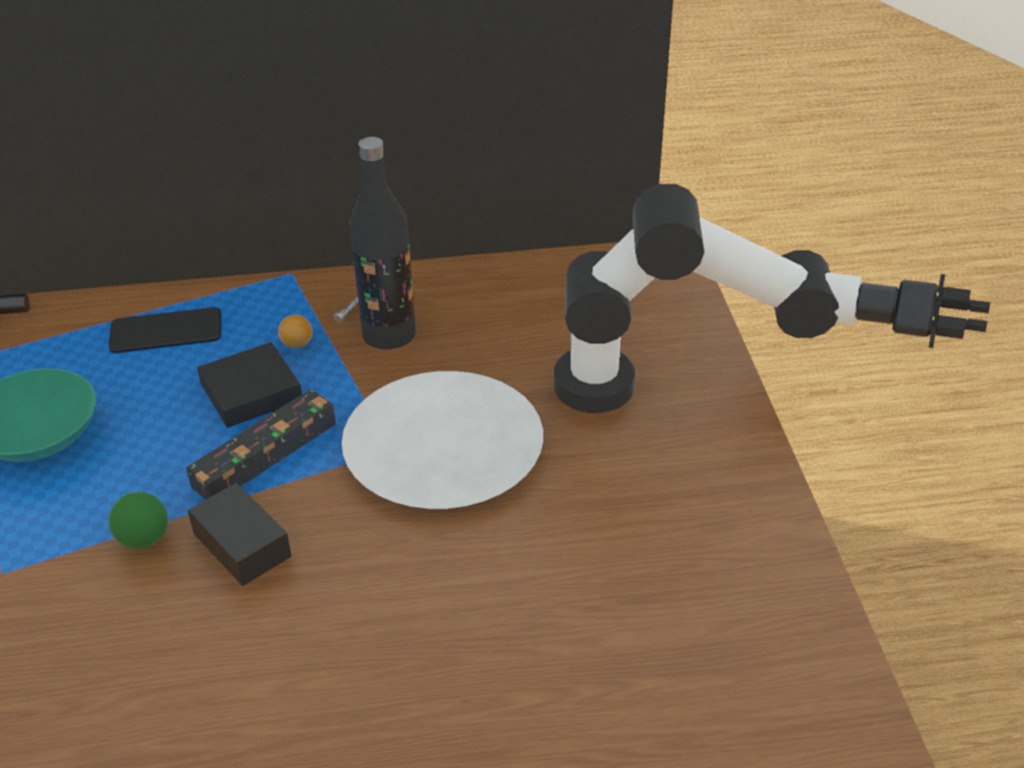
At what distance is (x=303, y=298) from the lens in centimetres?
180.2

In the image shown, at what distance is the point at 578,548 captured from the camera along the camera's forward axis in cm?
142.7

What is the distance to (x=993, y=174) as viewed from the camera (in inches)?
143.39

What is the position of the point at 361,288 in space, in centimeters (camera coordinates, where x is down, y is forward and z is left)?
(-12.8, 165.7, 20.2)

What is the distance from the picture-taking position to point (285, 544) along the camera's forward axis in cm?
140.3

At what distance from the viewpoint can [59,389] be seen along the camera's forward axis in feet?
5.305

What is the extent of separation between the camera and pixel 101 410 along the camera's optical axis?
1.619 metres

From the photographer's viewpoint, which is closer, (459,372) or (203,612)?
(203,612)

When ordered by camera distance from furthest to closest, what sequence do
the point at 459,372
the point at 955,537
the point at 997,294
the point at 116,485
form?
the point at 997,294
the point at 955,537
the point at 459,372
the point at 116,485

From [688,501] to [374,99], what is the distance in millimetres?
905

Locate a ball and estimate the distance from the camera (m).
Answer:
(138, 520), 1.392 m

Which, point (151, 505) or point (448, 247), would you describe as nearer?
point (151, 505)

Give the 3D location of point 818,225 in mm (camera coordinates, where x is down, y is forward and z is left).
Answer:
(-442, 3447, -856)

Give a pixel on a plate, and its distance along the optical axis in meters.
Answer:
[442,439], 1.564 meters

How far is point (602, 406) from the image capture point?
1592 mm

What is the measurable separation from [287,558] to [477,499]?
231 millimetres

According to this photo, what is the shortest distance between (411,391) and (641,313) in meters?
0.366

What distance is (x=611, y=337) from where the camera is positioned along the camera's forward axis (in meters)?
1.529

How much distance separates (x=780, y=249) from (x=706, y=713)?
7.482 feet
